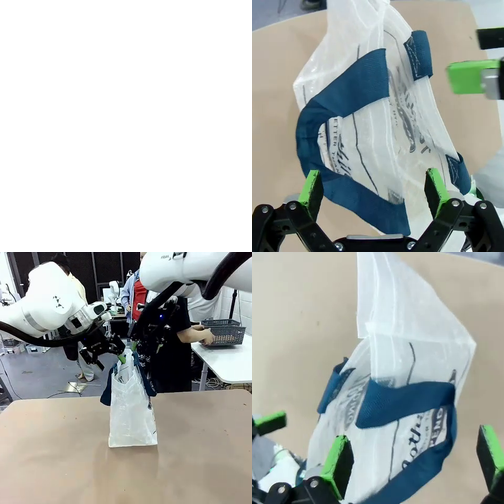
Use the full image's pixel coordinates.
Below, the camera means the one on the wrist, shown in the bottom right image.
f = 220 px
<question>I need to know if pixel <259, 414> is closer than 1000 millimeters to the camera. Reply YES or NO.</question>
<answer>YES</answer>
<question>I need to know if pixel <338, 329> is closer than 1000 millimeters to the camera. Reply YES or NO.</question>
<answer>YES</answer>
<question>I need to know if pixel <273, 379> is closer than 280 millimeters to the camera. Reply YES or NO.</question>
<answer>NO</answer>
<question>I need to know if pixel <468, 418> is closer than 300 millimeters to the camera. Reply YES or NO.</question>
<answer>NO</answer>
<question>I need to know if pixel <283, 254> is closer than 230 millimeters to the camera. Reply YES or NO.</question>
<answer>NO</answer>
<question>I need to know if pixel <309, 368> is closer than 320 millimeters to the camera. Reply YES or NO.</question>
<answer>NO</answer>
